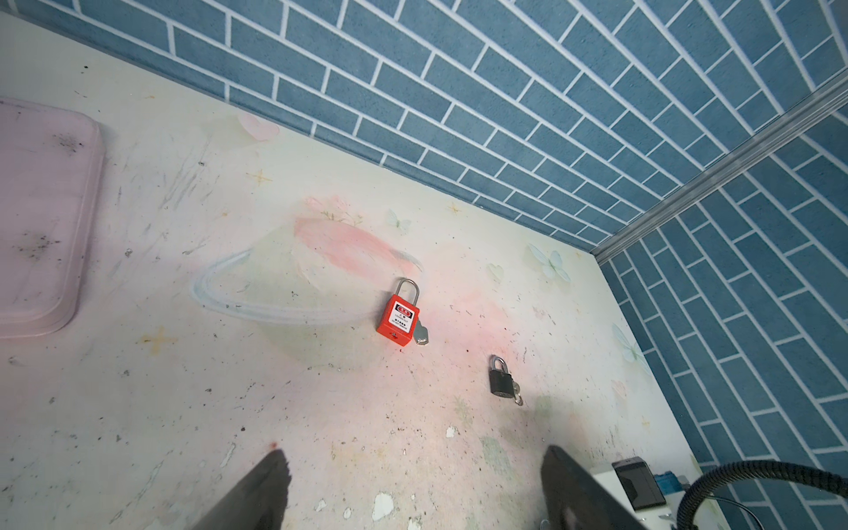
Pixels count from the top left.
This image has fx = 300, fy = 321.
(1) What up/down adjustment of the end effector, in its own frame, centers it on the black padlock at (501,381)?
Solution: down 0.189m
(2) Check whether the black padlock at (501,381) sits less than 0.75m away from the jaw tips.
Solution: yes
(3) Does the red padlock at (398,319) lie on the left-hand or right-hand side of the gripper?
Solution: left
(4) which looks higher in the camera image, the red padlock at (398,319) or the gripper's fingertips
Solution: the red padlock at (398,319)
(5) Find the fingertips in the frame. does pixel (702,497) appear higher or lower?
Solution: lower
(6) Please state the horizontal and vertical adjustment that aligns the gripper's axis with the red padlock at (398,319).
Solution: left 0.013m and down 0.097m
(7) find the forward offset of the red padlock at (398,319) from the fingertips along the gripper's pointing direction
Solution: 0.234m
